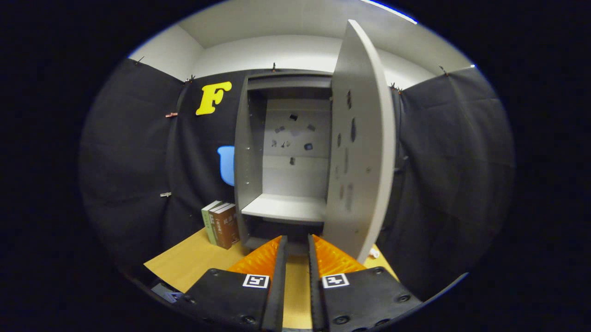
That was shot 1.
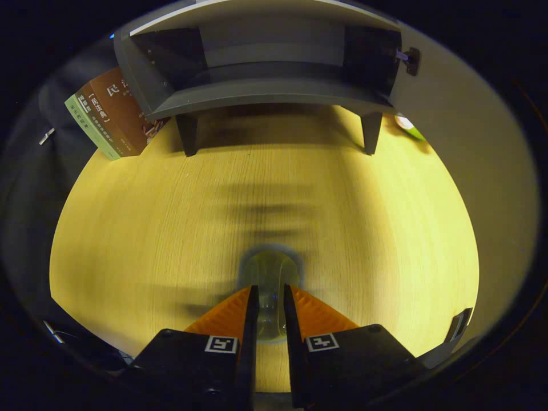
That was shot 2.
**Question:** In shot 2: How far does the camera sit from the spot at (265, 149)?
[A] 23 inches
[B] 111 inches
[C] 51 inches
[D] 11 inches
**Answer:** [D] 11 inches

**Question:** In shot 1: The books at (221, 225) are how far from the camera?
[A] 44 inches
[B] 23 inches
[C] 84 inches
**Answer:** [B] 23 inches

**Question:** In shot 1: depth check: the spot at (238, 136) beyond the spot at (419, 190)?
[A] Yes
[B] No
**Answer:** [B] No

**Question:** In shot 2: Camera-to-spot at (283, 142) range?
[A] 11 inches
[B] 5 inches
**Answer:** [A] 11 inches

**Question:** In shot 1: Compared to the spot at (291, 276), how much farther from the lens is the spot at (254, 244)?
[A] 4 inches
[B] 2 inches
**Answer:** [A] 4 inches

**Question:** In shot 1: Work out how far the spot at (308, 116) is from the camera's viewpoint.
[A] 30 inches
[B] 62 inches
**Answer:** [A] 30 inches

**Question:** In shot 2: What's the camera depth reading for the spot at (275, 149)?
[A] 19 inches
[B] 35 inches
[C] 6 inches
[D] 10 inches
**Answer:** [D] 10 inches

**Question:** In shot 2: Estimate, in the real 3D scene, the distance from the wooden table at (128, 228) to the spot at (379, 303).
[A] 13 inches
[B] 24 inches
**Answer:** [A] 13 inches

